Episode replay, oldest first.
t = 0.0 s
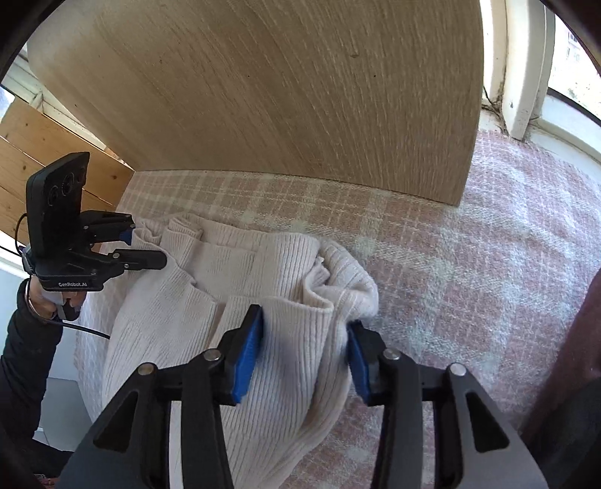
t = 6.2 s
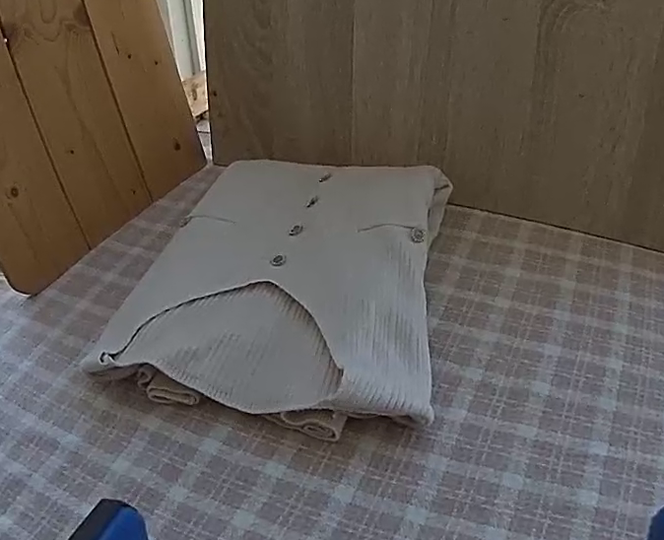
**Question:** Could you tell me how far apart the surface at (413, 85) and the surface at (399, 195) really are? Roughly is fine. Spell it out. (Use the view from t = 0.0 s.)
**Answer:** three inches

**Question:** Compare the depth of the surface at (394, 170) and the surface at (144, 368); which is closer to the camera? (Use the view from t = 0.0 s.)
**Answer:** the surface at (144, 368)

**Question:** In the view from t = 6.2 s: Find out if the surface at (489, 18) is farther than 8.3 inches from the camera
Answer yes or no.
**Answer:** yes

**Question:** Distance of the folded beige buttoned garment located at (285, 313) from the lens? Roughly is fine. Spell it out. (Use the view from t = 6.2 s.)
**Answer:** seventeen inches

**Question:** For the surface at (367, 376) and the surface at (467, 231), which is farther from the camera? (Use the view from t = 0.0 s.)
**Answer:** the surface at (467, 231)

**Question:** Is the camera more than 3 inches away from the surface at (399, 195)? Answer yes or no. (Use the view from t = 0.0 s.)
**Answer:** yes

